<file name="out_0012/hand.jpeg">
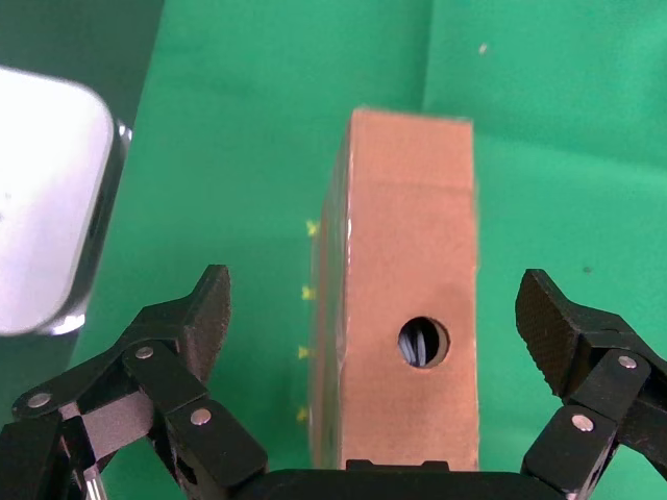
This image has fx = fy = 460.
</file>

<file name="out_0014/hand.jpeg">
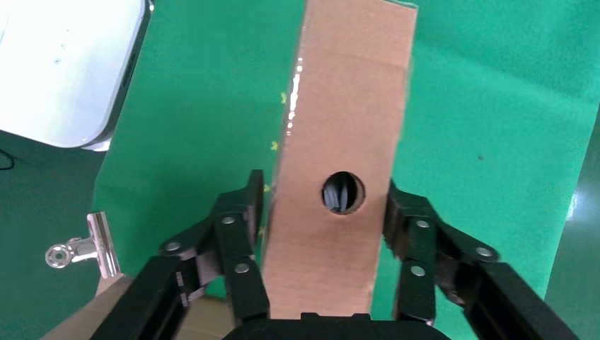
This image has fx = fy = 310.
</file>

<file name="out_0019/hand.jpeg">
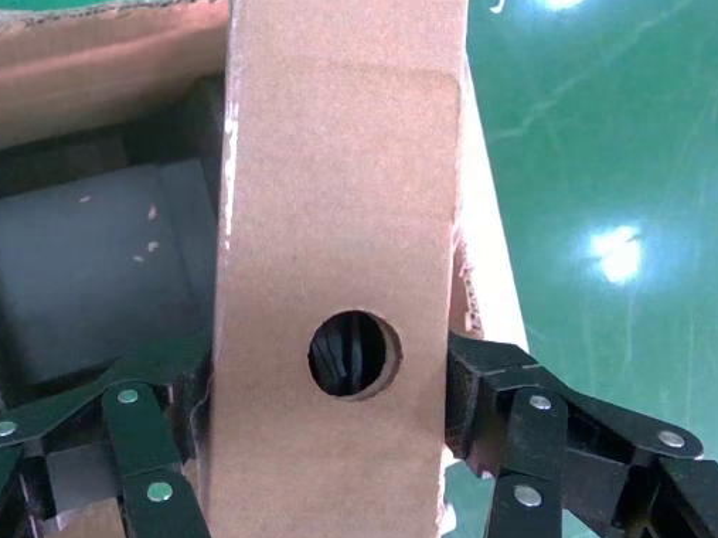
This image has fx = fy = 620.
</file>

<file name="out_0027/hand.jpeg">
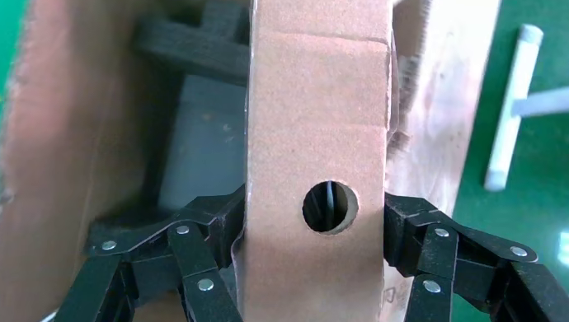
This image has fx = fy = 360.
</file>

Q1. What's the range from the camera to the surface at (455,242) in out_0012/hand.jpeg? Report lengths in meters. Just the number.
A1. 0.169

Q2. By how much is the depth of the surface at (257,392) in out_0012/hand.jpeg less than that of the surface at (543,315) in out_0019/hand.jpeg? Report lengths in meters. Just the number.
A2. 0.306

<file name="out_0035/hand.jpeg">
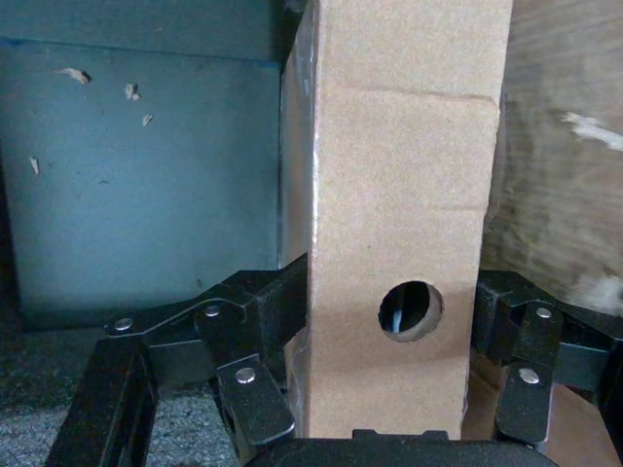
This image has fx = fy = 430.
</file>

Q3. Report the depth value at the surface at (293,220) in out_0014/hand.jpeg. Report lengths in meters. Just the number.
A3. 0.134

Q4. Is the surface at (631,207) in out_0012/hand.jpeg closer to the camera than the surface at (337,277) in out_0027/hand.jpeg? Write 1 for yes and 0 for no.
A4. 0

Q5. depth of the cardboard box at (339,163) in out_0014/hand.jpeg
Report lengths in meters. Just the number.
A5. 0.135

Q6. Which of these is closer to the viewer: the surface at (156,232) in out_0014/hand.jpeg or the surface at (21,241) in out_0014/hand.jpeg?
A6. surface at (156,232) in out_0014/hand.jpeg

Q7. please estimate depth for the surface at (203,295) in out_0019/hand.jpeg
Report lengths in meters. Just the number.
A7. 0.574

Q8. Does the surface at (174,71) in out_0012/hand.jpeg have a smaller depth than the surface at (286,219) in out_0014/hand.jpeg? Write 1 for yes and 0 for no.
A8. 0

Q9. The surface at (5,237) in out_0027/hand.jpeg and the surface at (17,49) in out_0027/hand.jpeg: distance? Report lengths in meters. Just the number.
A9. 0.300

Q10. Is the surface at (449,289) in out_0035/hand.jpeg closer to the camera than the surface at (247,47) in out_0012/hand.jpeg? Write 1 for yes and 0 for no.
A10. 1

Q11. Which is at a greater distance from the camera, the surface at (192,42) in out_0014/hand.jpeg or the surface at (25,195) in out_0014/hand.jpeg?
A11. surface at (25,195) in out_0014/hand.jpeg

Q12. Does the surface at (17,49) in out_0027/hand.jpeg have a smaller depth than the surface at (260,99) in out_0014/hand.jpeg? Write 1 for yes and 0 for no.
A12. 0

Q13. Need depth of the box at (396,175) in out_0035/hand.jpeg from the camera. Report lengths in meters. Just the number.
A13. 0.118

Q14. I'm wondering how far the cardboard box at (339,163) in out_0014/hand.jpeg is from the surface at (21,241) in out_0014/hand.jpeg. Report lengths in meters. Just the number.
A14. 1.384

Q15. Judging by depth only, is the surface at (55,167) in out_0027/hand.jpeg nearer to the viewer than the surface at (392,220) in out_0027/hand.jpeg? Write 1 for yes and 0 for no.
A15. 0

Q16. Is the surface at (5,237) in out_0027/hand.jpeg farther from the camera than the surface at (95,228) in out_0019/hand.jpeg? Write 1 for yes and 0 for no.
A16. 0

